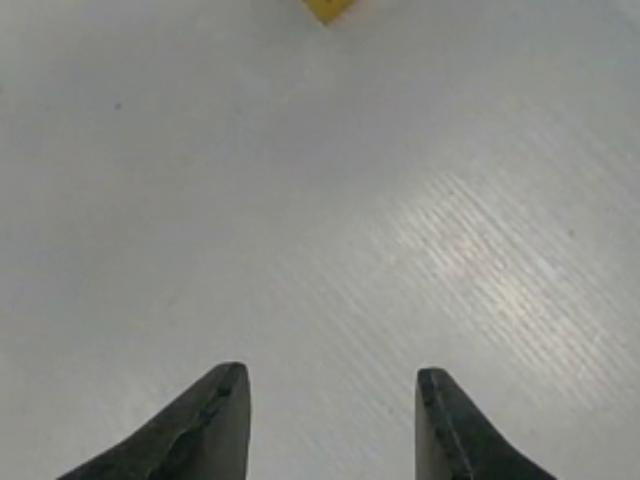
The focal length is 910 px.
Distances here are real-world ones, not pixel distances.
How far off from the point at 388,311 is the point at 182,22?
0.574 feet

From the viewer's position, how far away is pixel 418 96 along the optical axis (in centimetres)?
36.8

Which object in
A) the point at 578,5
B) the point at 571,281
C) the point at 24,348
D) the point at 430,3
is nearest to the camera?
the point at 571,281

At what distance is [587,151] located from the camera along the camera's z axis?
0.333m

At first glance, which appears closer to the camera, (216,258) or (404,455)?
(404,455)

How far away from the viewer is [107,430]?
0.389 m

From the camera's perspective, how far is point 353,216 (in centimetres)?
36.6

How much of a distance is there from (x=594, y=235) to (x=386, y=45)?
12.0 cm

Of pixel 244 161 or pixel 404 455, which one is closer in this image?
pixel 404 455

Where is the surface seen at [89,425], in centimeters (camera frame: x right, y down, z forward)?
(-9.9, 8.0, 39.3)

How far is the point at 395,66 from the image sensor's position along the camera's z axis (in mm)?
376

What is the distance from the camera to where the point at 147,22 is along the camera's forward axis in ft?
1.430

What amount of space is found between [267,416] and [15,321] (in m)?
0.139

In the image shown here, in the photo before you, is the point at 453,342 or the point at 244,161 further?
the point at 244,161

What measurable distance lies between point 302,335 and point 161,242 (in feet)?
0.269

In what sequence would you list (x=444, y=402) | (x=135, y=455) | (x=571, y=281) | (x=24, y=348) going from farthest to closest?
(x=24, y=348), (x=571, y=281), (x=444, y=402), (x=135, y=455)

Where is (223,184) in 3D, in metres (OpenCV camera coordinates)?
(-0.041, -0.024, 0.395)

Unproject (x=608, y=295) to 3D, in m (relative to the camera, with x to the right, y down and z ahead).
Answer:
(0.102, 0.020, 0.317)

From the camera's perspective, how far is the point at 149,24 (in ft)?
1.426

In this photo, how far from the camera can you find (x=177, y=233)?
39.9 centimetres

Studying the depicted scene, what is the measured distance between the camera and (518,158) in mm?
344

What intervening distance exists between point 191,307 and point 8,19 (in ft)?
0.643

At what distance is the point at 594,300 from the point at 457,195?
66 mm
